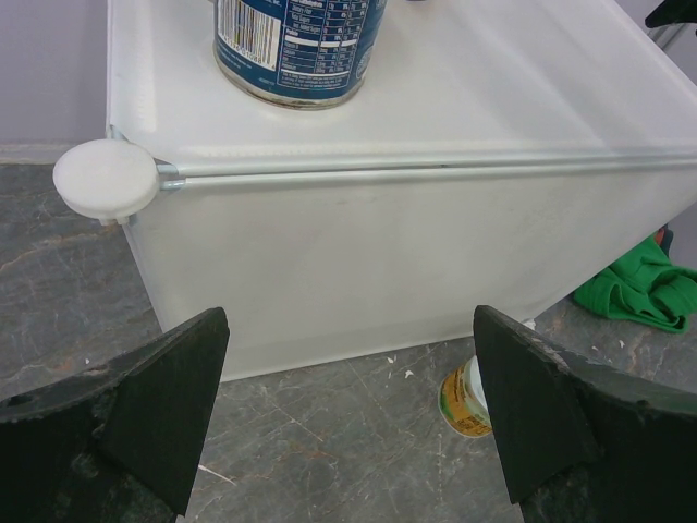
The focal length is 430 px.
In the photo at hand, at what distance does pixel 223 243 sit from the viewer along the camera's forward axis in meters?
0.218

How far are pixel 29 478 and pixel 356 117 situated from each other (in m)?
0.203

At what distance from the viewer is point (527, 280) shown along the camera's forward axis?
1.289 feet

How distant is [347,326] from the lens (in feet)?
1.233

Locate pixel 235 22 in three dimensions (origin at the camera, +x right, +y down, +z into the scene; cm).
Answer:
(-5.4, -10.8, 19.1)

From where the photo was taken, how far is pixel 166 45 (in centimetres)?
21.5

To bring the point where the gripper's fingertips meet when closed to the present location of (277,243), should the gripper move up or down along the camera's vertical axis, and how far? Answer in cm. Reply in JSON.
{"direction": "up", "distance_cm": 2.9}

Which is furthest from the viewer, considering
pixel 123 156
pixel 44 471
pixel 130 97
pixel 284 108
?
pixel 284 108

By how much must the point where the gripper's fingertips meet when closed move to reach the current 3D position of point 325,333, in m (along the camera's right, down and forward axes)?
(-0.024, 0.046, 0.228)

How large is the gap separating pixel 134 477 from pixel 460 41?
30.5cm

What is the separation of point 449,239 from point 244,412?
10.83 inches

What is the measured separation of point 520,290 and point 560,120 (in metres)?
0.193

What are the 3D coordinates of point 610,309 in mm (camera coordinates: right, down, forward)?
(351, 67, 579)

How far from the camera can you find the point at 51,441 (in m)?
0.062

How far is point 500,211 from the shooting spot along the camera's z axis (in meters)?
0.267

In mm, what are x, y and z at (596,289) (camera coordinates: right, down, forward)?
(324, 38, 566)

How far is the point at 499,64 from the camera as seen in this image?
28.4 cm

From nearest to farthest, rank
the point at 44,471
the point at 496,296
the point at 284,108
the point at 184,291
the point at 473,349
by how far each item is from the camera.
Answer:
1. the point at 44,471
2. the point at 284,108
3. the point at 184,291
4. the point at 496,296
5. the point at 473,349

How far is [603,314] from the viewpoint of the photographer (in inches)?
22.44

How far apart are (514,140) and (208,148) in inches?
6.57

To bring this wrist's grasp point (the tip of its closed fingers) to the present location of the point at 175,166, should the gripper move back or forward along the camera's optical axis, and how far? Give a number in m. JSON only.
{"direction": "forward", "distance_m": 0.024}

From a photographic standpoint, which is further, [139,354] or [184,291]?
[184,291]

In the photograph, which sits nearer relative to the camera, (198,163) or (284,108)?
(198,163)

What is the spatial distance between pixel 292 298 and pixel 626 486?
0.245 m

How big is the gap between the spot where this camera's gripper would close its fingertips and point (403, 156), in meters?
0.097

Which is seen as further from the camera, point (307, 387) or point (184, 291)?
point (307, 387)

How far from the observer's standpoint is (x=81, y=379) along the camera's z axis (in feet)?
0.283
